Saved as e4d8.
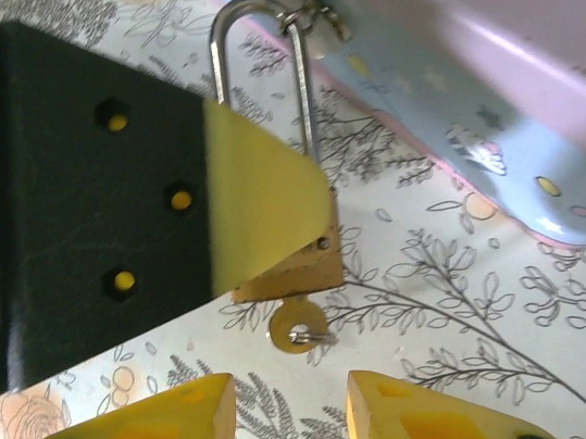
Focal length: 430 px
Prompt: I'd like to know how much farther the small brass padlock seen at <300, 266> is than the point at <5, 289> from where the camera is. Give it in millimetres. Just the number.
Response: 38

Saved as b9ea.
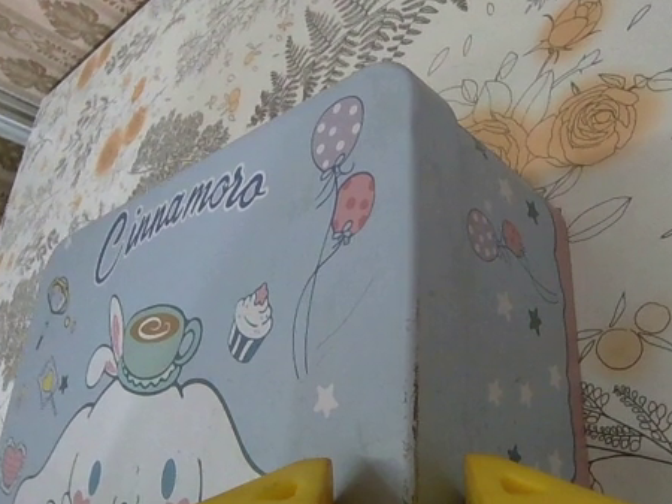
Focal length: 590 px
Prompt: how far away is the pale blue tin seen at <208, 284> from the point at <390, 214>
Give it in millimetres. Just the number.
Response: 55

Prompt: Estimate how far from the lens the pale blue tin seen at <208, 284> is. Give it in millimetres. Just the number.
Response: 140

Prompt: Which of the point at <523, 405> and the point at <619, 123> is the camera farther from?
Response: point at <619, 123>

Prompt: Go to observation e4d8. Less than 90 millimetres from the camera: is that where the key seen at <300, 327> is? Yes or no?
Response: No

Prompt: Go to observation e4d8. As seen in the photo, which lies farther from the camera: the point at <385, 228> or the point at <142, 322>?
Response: point at <385, 228>

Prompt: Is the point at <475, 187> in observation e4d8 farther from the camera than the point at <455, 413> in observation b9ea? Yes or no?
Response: Yes

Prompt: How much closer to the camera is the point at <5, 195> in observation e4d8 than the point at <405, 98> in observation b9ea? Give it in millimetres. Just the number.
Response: 48

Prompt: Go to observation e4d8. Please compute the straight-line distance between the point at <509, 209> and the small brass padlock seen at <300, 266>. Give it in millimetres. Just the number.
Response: 62

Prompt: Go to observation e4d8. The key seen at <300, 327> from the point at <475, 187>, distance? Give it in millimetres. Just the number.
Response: 66

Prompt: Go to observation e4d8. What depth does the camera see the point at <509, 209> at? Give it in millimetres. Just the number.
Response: 118

